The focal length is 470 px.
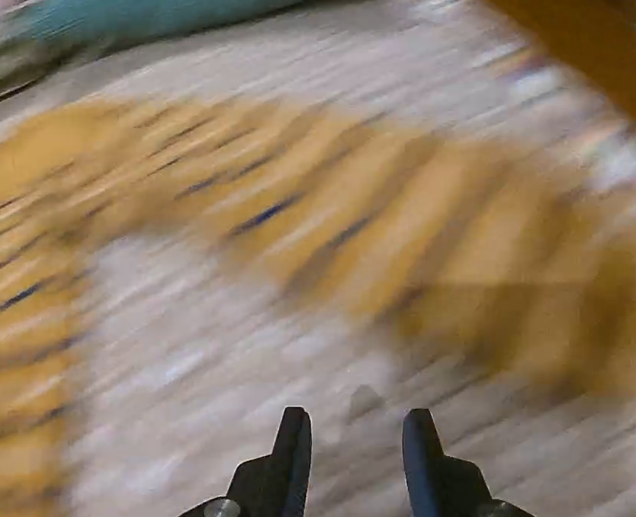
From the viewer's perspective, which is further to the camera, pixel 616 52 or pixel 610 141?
pixel 616 52

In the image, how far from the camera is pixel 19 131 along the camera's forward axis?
1.424 ft

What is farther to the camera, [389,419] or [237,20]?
[237,20]

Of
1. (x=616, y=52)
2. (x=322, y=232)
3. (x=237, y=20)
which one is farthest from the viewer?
(x=616, y=52)

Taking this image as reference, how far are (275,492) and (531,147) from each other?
0.263 m

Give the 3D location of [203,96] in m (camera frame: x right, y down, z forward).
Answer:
(-0.102, -0.145, 0.393)

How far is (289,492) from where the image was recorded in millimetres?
86

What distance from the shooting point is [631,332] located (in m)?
0.177

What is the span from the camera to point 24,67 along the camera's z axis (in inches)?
19.64

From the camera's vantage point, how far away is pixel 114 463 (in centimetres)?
18.9

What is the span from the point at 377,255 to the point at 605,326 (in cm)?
11.4

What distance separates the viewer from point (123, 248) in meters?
0.280

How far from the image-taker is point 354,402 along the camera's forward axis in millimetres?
190

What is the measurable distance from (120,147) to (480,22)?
0.364m

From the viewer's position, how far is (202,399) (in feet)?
0.664

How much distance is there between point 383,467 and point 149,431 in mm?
108

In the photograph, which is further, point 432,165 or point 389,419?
point 432,165

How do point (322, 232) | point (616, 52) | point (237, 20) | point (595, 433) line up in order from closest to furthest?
point (595, 433), point (322, 232), point (237, 20), point (616, 52)

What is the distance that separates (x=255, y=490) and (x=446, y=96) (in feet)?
1.003

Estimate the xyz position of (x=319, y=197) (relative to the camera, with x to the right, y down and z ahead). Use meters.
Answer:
(0.000, -0.034, 0.259)

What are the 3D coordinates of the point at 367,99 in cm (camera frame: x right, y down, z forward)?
(3.5, -11.8, 33.3)

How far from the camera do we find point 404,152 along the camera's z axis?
0.878 ft

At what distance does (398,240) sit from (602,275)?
4.08 inches
